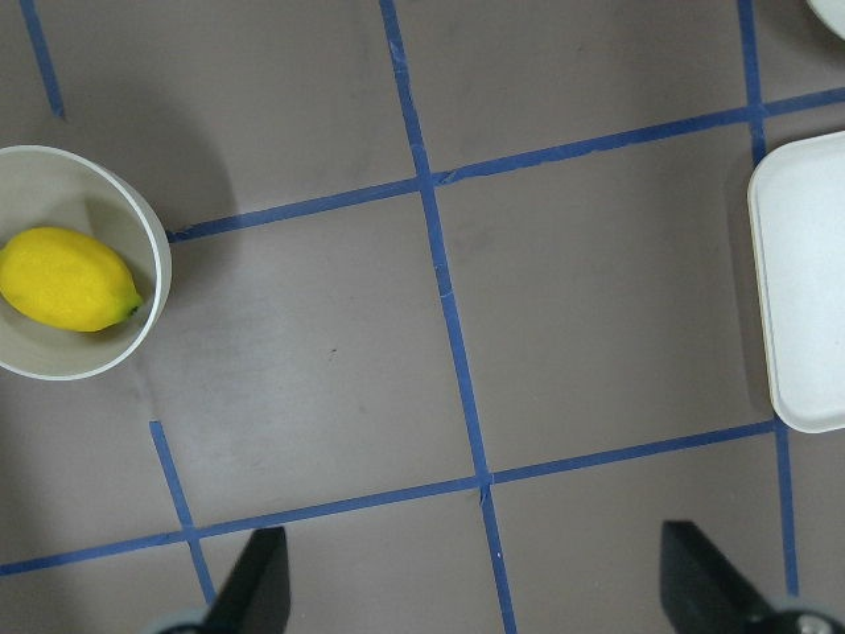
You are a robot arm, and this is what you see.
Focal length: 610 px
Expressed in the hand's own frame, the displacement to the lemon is ten inches to the left, two inches up and ten inches forward.
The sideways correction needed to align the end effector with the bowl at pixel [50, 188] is eleven inches to the left.
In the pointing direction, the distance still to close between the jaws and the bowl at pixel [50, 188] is eleven inches.
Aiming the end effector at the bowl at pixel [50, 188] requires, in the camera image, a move up.
